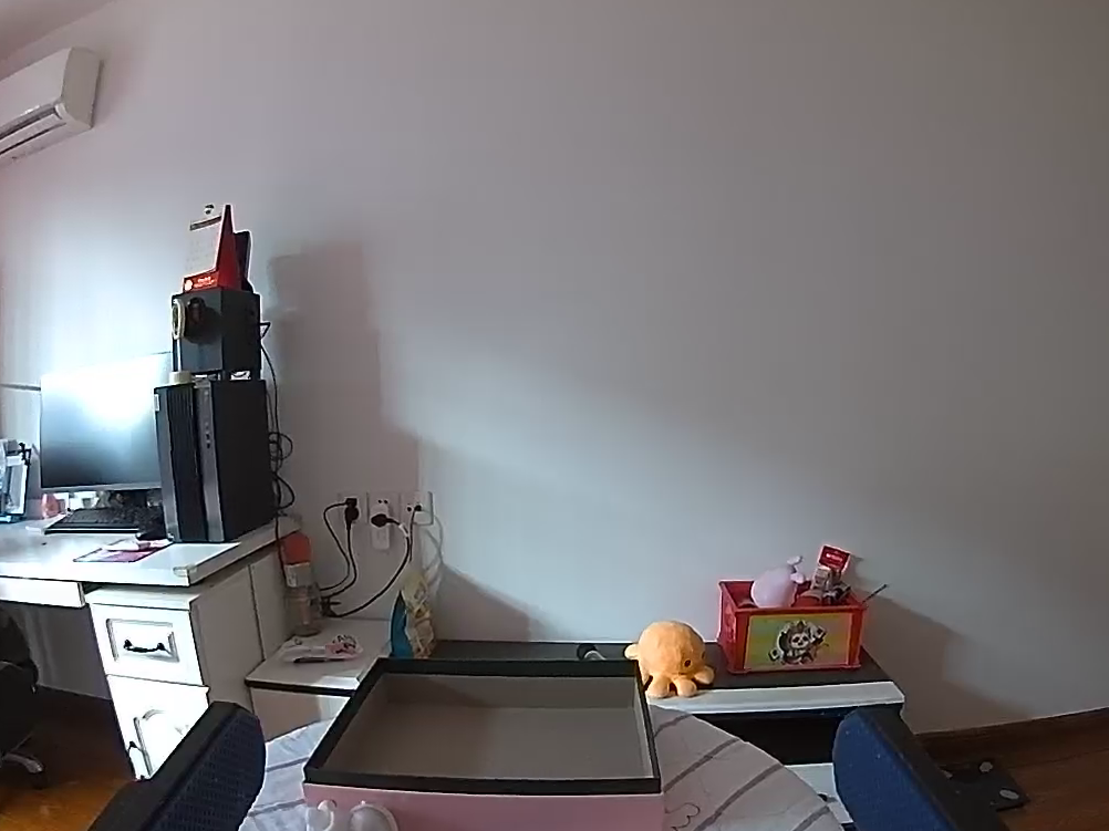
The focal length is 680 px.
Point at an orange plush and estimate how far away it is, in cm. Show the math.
Location: (671, 652)
Endpoints: (652, 624), (690, 698)
Span in the image = √((690 − 652)² + (698 − 624)²) = 83 px
Physical span ≈ 18.0 cm
Distance from the camera = focal length × physical span ÷ span in the image = 680 × 18.0 ÷ 83 = 147.5 cm
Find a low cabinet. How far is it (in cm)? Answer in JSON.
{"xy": [779, 696], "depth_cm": 136.1}
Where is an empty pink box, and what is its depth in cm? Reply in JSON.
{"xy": [491, 812], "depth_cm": 47.8}
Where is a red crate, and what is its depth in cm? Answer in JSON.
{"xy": [793, 635], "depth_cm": 146.9}
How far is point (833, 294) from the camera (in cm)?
153.6
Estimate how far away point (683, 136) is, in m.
1.503
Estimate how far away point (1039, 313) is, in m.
1.479
